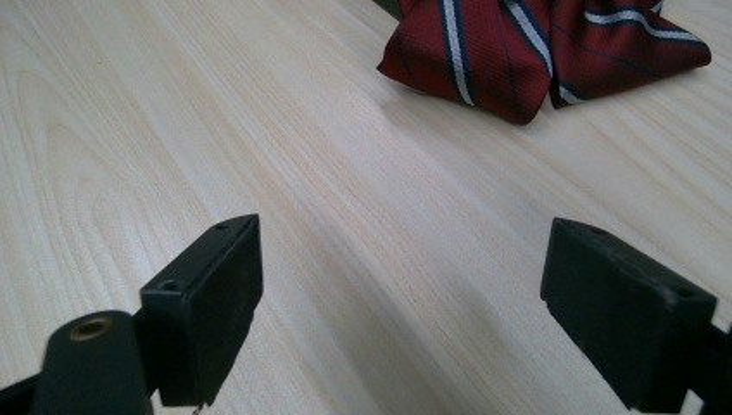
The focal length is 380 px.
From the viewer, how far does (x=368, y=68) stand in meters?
0.175

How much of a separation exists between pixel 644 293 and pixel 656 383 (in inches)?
0.61

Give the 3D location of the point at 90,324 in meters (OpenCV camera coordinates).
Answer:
(-0.045, 0.019, 0.060)

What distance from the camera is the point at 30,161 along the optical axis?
16.7 centimetres

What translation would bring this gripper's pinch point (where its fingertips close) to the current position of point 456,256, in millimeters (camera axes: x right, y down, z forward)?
(25, 12, 27)

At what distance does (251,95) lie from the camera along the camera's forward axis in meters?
0.173

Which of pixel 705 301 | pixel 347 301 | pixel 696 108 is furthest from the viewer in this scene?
pixel 696 108

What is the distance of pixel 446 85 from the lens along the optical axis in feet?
0.491

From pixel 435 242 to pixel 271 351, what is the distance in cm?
7.1

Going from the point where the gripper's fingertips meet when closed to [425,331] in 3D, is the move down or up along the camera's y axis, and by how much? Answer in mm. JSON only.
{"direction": "down", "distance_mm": 36}

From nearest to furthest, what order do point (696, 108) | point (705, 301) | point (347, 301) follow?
point (705, 301), point (347, 301), point (696, 108)

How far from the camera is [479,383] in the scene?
123mm

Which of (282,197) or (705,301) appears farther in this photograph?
(282,197)

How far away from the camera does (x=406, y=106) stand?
0.166 meters

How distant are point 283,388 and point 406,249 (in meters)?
0.064

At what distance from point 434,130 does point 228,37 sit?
115 millimetres

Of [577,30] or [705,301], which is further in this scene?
[577,30]

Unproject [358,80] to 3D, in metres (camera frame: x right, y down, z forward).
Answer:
(-0.003, -0.058, 0.173)

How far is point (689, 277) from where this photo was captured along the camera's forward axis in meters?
0.131

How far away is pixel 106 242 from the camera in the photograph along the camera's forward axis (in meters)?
0.150

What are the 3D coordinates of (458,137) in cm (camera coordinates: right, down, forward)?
(3.9, -2.9, 15.8)

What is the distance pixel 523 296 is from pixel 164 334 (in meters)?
0.114

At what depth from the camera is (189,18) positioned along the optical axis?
19.5 cm

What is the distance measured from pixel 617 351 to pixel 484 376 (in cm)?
6.0

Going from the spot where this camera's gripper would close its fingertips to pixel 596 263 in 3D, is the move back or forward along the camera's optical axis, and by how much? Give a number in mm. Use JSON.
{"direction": "back", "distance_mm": 36}

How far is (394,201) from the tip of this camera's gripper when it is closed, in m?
0.038

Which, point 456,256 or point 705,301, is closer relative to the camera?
point 705,301
